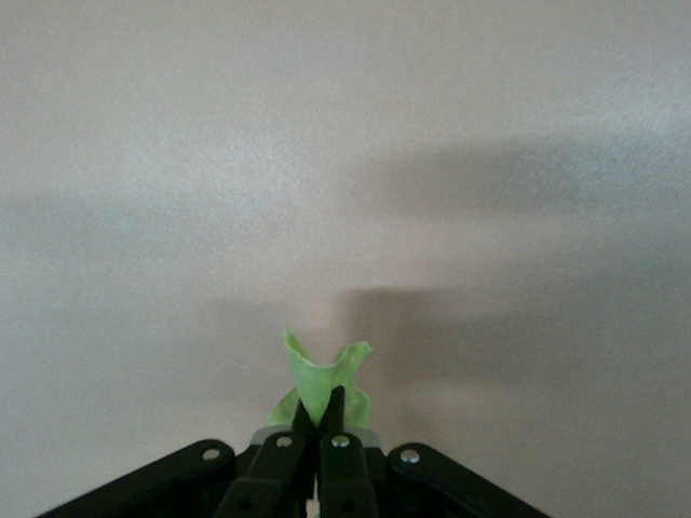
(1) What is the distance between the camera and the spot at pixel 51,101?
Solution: about 8 in
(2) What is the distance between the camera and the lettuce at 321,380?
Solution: about 6 in
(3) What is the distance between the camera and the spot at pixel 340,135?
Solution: about 8 in
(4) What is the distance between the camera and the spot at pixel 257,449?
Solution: about 5 in
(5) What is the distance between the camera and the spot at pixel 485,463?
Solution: about 8 in
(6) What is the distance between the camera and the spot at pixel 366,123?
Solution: about 7 in
